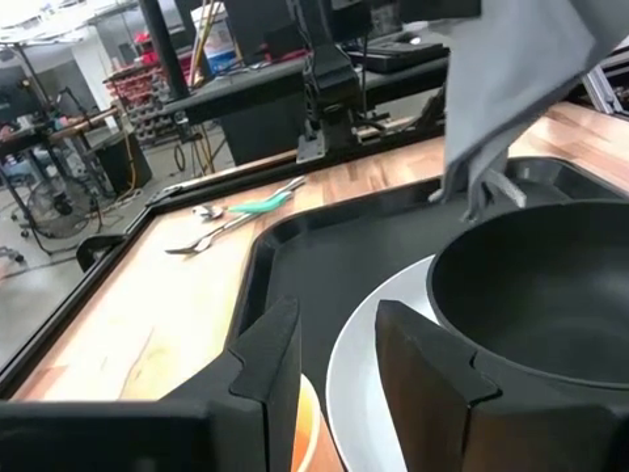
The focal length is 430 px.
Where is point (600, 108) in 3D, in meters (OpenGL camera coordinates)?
(0.404, 0.180, -0.609)

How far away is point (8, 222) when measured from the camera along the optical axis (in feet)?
11.990

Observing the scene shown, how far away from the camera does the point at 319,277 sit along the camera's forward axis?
42.8 centimetres

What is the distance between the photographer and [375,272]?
1.343ft

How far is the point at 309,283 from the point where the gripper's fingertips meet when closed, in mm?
313

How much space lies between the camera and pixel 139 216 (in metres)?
0.735

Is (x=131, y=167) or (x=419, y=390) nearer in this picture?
(x=419, y=390)

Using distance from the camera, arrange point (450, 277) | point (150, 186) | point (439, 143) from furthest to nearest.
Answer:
1. point (150, 186)
2. point (439, 143)
3. point (450, 277)

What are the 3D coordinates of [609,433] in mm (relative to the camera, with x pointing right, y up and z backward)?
(25, -17, -36)

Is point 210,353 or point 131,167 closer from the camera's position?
point 210,353

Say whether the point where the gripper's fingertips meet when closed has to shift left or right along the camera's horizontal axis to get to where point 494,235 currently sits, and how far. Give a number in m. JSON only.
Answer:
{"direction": "right", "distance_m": 0.109}

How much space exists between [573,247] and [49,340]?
512 mm

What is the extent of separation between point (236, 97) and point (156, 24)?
0.236 m

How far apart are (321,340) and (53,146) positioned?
3.956 m

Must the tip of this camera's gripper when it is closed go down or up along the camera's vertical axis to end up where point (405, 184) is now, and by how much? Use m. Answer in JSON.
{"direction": "up", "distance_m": 0.084}

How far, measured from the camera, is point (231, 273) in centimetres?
49.0

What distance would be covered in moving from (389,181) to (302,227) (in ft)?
0.501

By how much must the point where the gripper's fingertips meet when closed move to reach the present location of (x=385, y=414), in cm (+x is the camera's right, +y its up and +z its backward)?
(3.4, -8.0, -12.8)

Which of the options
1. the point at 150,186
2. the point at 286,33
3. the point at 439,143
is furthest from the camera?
the point at 150,186

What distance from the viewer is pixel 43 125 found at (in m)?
3.491

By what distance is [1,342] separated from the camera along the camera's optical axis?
2292 mm

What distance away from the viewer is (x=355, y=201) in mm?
528

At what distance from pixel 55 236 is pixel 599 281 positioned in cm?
404.5

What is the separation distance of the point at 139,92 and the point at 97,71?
44.4cm

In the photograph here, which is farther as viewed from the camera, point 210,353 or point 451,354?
point 210,353

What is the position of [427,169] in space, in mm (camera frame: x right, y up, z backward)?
(156, 92, -594)

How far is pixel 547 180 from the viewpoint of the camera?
47.3 cm
